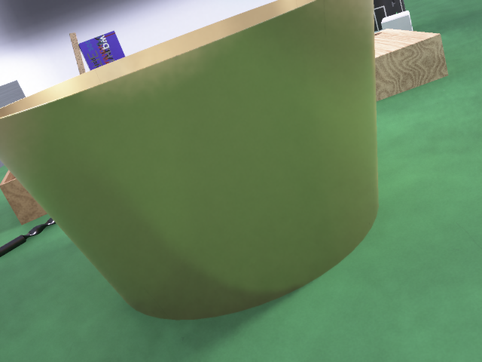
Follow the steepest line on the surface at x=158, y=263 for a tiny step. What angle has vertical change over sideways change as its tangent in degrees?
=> 78 degrees
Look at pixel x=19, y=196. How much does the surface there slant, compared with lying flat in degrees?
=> 90 degrees
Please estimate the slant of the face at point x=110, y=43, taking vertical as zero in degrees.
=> 0 degrees
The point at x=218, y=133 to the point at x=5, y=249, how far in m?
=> 0.29 m
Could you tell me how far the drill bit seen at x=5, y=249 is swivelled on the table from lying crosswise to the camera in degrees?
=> 47 degrees
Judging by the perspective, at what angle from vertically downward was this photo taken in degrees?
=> 70 degrees
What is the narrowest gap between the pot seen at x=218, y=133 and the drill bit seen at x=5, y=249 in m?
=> 0.13 m
